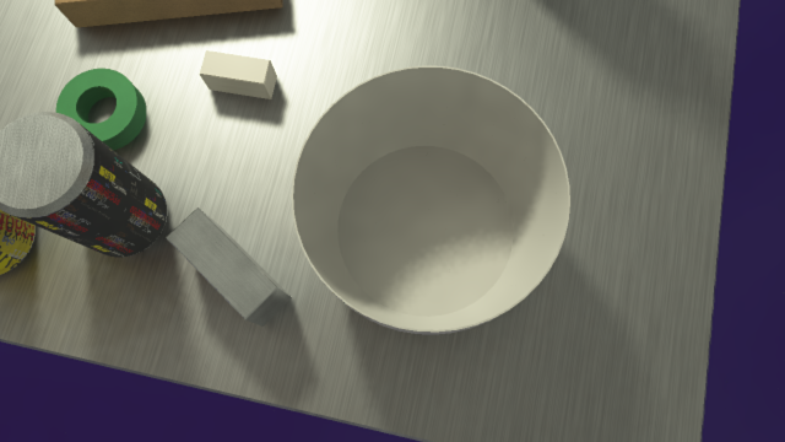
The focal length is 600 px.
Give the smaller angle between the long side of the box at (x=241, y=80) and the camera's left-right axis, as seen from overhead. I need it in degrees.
10 degrees.

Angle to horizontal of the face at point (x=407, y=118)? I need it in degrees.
75 degrees.

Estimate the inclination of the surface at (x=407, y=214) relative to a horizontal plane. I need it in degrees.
0 degrees.

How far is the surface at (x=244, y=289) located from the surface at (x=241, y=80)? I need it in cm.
16.9 cm.

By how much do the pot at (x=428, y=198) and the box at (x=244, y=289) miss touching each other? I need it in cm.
3.0 cm.

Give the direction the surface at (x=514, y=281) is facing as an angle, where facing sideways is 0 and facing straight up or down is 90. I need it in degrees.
17 degrees.

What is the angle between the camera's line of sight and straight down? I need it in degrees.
15 degrees.

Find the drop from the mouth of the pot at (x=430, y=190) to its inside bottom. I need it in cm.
9.1 cm.

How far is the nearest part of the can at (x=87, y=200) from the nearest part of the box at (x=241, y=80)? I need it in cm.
8.8 cm.

